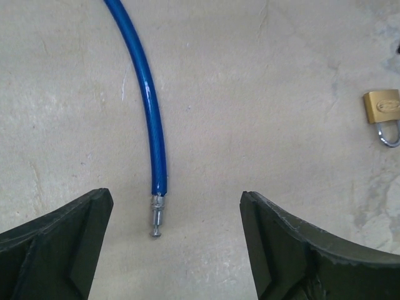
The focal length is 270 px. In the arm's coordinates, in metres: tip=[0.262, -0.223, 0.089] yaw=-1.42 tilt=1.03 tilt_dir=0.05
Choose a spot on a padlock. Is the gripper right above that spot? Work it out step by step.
Padlock: at (386, 109)
Going straight down, the gripper lands at: (164, 197)
Gap right in the image ~ 0.216 m
Gap up in the image ~ 0.086 m
Image right, in the arm's axes = (cos(yaw), sin(yaw)) = (cos(-1.42), sin(-1.42)) = (0.150, -0.989)
Image up, in the arm's axes = (-sin(yaw), cos(yaw)) = (0.989, 0.150)
Move = gap right * image right + gap up * image up = 0.216 * (0.150, -0.989) + 0.086 * (0.989, 0.150) = (0.117, -0.201) m
New position = tip + move = (0.262, -0.223) + (0.117, -0.201) = (0.379, -0.424) m
Length of the move = sqrt(0.117**2 + (-0.201)**2) = 0.233 m
Lined up (within 0.02 m)? 0.233 >= 0.02, so no
